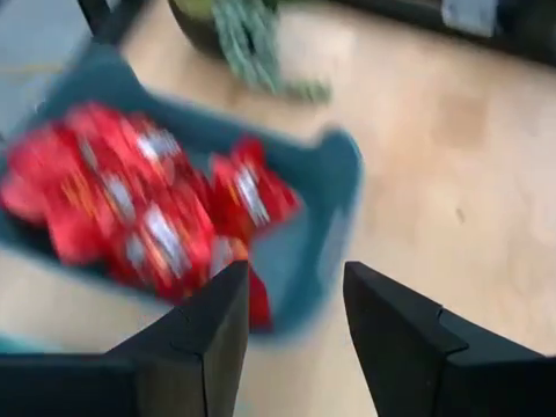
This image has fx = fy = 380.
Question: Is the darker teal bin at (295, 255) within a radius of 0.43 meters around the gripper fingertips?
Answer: Yes

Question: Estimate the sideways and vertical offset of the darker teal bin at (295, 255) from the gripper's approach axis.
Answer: 0.009 meters right, 0.071 meters down

